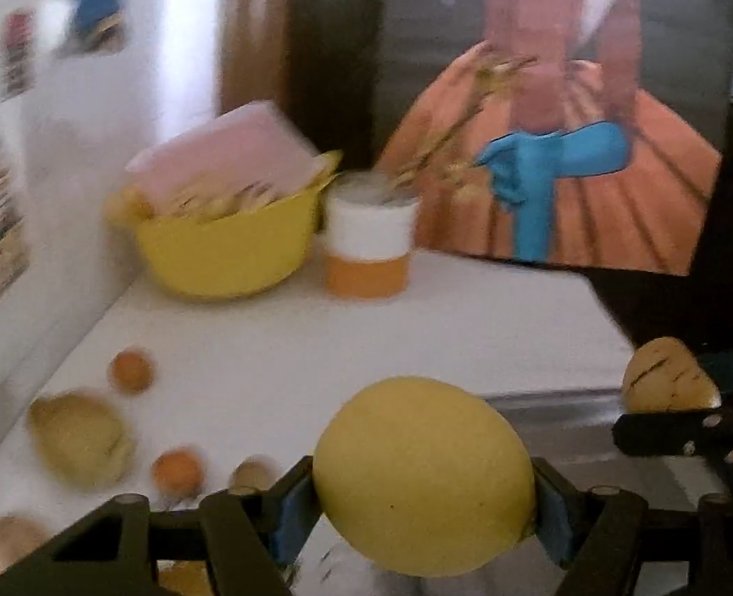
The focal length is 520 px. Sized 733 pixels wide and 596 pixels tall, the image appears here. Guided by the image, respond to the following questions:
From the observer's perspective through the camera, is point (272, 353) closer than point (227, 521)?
No

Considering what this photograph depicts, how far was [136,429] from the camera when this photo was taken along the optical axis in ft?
0.998

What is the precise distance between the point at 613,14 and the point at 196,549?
2.767ft

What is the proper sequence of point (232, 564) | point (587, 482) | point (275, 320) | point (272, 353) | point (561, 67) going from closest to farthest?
point (232, 564) < point (587, 482) < point (272, 353) < point (275, 320) < point (561, 67)

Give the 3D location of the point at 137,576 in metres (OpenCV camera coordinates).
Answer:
(-0.036, 0.040, 0.064)

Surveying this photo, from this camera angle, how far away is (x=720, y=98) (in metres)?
0.682

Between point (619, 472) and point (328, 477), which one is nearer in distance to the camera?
point (328, 477)

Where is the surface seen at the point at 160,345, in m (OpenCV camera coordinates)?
(-0.167, 0.035, 0.394)

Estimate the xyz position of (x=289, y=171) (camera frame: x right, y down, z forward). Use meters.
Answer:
(-0.071, -0.116, 0.460)

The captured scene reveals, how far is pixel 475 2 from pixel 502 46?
0.079 m

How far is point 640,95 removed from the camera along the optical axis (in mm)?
696

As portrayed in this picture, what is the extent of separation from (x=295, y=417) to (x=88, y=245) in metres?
0.249

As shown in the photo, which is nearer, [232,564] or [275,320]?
[232,564]

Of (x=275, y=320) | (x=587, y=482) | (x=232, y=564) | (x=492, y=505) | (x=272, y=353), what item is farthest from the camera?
(x=275, y=320)

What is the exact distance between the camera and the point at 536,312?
47.1 centimetres

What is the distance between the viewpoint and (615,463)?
0.281 meters

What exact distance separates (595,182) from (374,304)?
1.661ft

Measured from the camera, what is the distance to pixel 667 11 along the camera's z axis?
0.628 meters

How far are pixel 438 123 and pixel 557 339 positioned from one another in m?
0.438

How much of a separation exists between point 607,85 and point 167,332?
2.314 feet

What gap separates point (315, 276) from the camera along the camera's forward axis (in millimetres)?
516

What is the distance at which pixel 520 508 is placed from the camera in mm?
119

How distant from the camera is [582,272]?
33.03 inches
